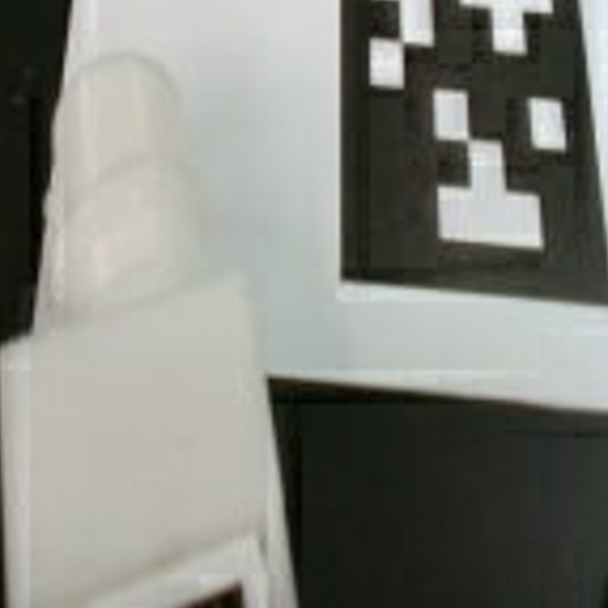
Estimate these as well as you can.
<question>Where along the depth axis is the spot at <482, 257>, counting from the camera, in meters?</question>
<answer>0.12</answer>
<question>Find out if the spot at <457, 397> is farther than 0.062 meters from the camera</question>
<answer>Yes.</answer>
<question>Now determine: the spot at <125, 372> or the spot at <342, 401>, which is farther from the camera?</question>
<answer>spot at <342, 401></answer>
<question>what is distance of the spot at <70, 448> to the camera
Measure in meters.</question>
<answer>0.08</answer>
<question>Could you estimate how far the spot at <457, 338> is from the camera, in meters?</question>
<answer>0.12</answer>
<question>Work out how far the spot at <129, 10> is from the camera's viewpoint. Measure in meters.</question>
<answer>0.13</answer>
